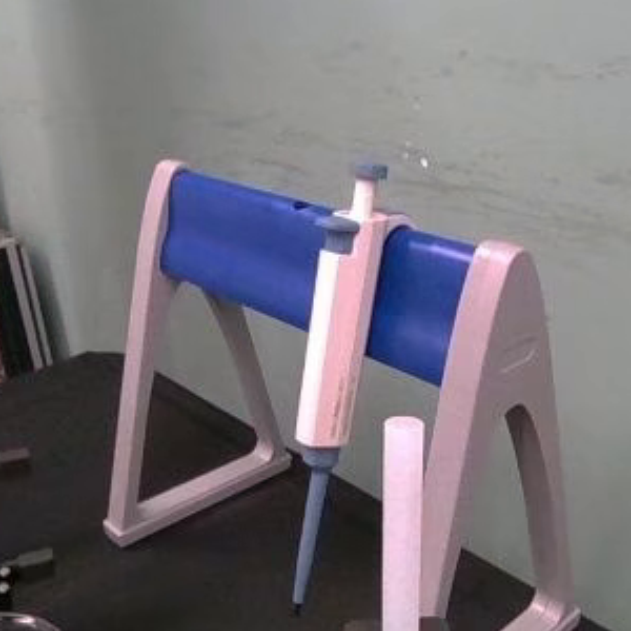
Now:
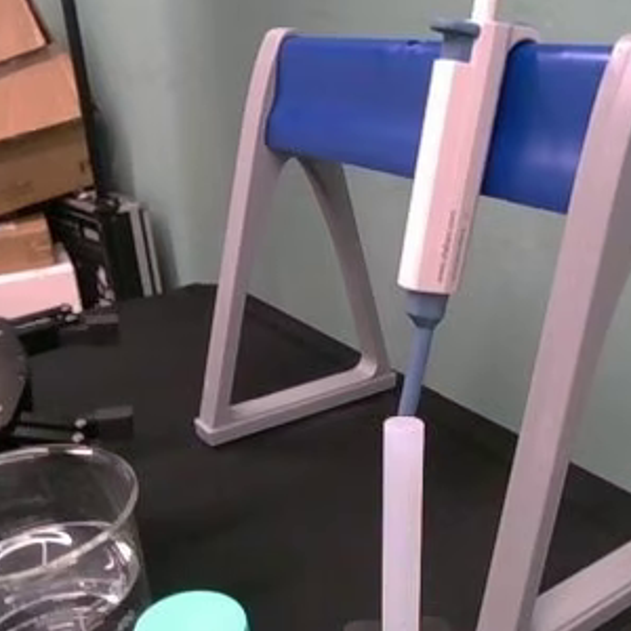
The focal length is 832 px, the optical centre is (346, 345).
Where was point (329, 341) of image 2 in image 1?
[223, 416]
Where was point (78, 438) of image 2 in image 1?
[4, 588]
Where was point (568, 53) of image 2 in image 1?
[437, 247]
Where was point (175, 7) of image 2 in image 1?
[46, 46]
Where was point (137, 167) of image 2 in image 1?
[12, 198]
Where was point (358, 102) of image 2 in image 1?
[250, 248]
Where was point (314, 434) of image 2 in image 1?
[218, 526]
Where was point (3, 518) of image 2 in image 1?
out of view
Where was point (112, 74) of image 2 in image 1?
out of view
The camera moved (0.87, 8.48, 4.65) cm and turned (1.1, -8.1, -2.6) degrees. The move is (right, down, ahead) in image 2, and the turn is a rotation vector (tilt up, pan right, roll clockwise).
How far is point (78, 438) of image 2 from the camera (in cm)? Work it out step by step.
Match in image 1: (4, 588)
Lens distortion: small
Corrected for the turn = (4, 588) rotated by (-1.1, 8.1, 2.6) degrees = (123, 581)
Disparity in y = 581 − 438 = 143 px
Pixels from centre = 581 − 345 = 236 px
Depth = (focal length × move down − pixels from centre × move ahead) / disparity = (832 × 8.48 − 236 × 4.65) / 143 = (7055.36 − 1097.4) / 143 = 5957.96 / 143 = 41.7 cm
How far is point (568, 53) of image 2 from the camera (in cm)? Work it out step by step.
Match in image 1: (437, 247)
Lens distortion: small
Corrected for the turn = (437, 247) rotated by (-1.1, 8.1, 2.6) degrees = (563, 268)
Disparity in y = 268 − 53 = 215 px
Pixels from centre = 268 − 345 = -77 px
Depth = (focal length × move down − pixels from centre × move ahead) / disparity = (832 × 8.48 − (-77) × 4.65) / 215 = (7055.36 − (-358.05)) / 215 = 7413.41 / 215 = 34.5 cm
